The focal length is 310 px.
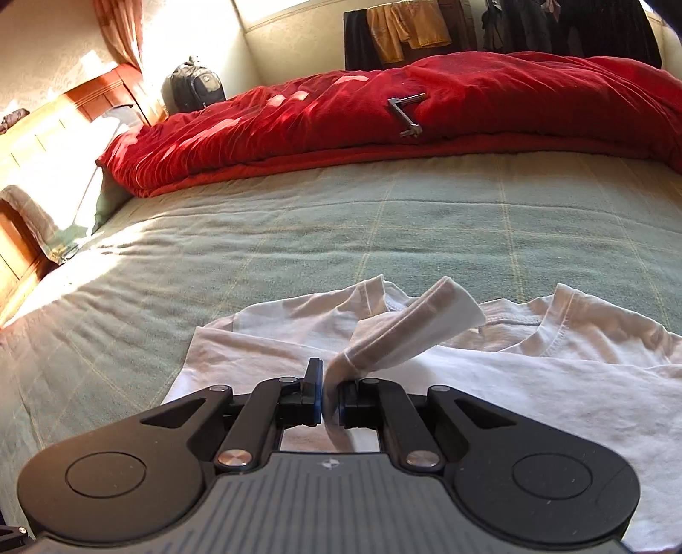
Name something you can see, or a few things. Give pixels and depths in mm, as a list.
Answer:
- sleeve (409, 337): 107 mm

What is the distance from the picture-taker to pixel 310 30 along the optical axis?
1.66 m

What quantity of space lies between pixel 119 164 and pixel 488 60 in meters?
1.12

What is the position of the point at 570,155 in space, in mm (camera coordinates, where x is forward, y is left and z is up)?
(379, -402, 229)

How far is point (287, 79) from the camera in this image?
198.8 centimetres

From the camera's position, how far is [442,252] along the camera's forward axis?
0.32 meters

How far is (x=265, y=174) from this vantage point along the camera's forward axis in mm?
631

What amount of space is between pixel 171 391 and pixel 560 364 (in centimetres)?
33.2

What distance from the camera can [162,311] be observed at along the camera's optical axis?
0.39m

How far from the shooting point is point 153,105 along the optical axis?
46.22 inches

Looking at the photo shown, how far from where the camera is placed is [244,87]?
1.94 m

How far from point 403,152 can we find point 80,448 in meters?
0.56

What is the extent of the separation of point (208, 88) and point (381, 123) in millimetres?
1443

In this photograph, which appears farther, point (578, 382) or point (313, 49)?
point (313, 49)

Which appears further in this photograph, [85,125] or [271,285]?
[85,125]

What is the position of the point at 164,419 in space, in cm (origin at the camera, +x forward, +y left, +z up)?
(6.7, 4.1, -3.1)

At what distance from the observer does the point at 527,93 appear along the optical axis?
36.5 centimetres

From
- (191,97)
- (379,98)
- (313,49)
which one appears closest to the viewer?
(379,98)
